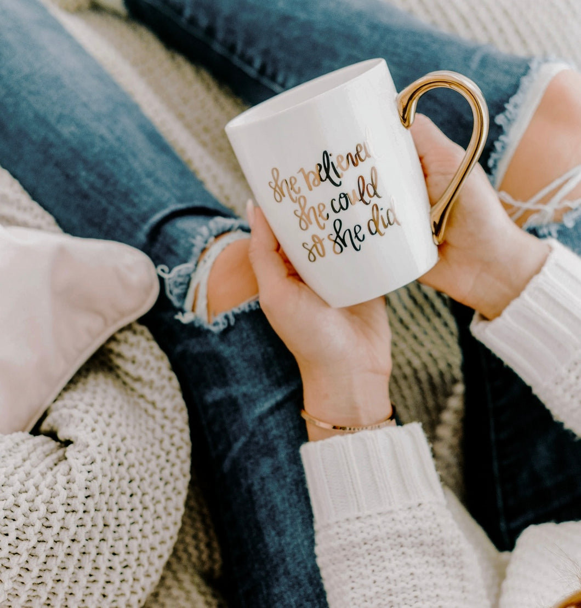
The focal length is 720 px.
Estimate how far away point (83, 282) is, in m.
0.41
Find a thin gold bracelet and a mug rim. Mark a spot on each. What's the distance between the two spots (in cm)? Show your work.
Thin gold bracelet: pixel (350, 428), depth ≈ 41.1 cm
Mug rim: pixel (300, 91), depth ≈ 39.4 cm
Gap across the image ≈ 18.9 cm
Depth gap = 41.1 - 39.4 = 1.7 cm
Total distance = √(gap across the image² + depth gap²) = √(18.9² + 1.7²) = 19.0 cm
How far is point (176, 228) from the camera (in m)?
0.45
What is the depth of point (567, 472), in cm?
44.4
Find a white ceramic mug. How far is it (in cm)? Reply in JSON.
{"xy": [349, 177], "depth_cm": 33.7}
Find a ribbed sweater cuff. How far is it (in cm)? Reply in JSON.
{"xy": [370, 472], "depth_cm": 39.0}
